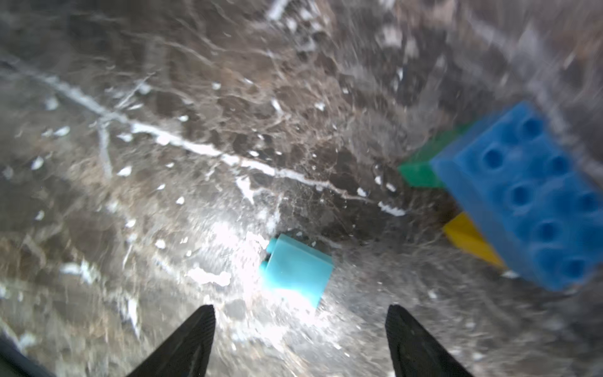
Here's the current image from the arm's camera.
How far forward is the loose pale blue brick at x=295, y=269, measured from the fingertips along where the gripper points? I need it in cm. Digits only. 3.5
